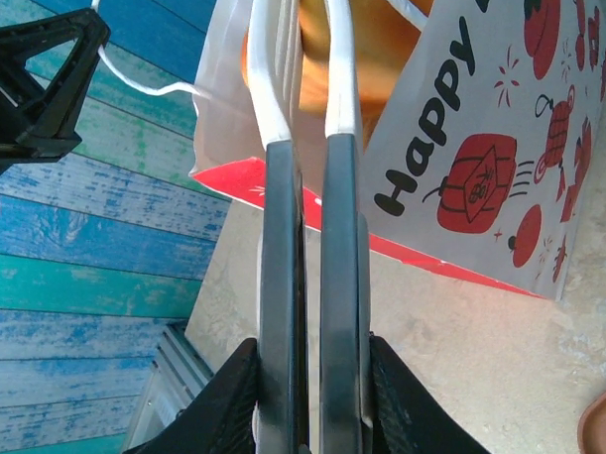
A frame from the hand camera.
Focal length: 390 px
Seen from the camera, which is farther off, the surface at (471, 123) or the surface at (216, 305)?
the surface at (216, 305)
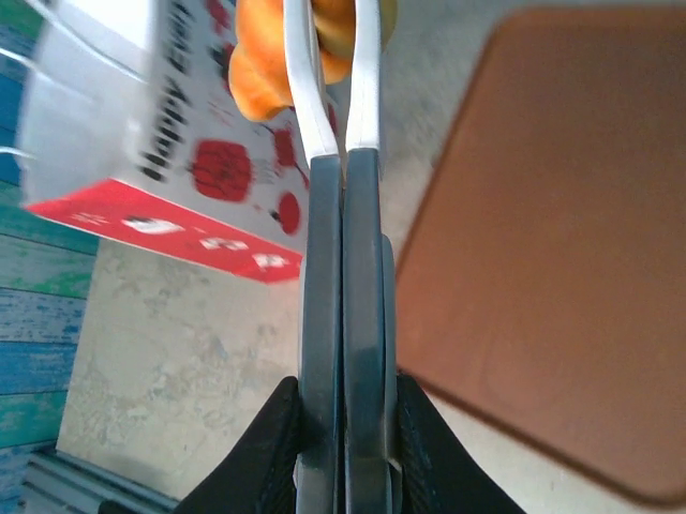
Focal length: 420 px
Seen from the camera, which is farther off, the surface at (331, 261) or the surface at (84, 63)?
the surface at (84, 63)
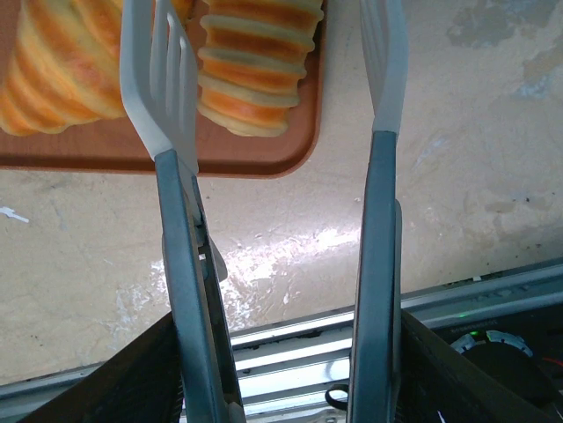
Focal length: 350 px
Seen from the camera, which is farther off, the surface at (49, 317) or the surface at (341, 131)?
the surface at (49, 317)
